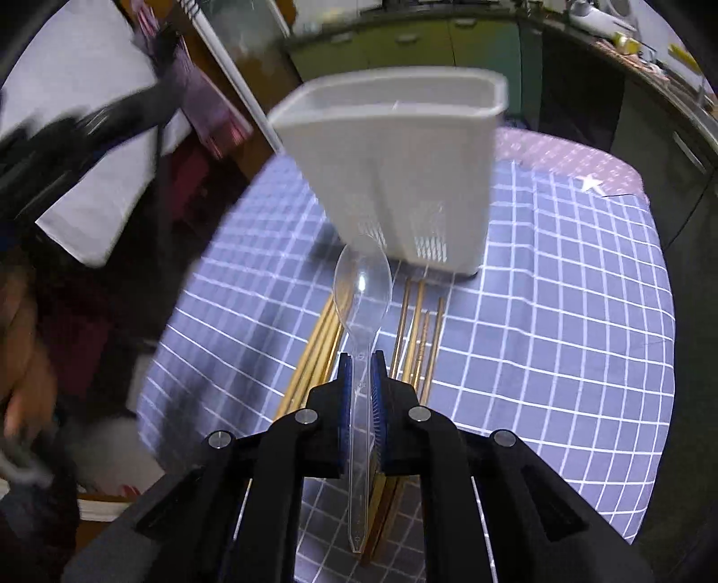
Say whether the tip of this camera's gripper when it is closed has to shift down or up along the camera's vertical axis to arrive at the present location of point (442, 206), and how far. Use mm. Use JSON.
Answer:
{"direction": "up", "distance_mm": 95}

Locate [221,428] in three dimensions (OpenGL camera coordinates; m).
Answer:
(-0.142, -0.139, -0.242)

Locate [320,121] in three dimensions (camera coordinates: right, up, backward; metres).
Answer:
(-0.021, 0.101, -0.136)

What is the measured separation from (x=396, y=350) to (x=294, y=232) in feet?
0.646

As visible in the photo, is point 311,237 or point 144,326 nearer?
point 311,237

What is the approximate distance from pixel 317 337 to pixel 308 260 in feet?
0.312

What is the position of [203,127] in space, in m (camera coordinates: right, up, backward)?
(-0.667, 0.736, -0.905)

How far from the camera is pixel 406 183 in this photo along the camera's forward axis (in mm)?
161

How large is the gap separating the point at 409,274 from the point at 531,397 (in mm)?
156

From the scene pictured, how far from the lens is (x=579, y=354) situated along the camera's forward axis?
0.174m

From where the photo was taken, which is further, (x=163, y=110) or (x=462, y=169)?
(x=462, y=169)

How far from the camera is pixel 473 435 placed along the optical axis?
72 millimetres

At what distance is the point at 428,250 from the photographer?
0.742 feet

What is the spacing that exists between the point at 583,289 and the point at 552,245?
0.181 ft

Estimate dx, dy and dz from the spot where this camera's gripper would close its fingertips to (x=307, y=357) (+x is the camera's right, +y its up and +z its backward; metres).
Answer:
(-0.046, -0.020, -0.118)

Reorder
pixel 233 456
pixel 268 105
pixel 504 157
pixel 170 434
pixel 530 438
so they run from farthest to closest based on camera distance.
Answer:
pixel 268 105 > pixel 504 157 > pixel 170 434 > pixel 530 438 > pixel 233 456

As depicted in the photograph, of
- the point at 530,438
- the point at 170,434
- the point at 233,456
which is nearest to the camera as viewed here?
the point at 233,456

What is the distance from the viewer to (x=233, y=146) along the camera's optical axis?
3.587 feet

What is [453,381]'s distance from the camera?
0.204 metres

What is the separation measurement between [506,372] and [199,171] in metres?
1.481

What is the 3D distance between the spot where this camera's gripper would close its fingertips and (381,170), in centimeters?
11.9

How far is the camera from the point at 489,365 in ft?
0.654

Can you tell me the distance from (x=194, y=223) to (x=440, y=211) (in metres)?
1.383

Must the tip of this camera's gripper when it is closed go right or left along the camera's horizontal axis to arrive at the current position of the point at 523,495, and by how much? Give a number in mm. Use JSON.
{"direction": "right", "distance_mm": 39}

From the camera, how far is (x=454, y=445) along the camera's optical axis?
0.214 feet

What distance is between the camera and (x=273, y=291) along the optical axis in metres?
0.300

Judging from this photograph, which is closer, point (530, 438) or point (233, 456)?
point (233, 456)
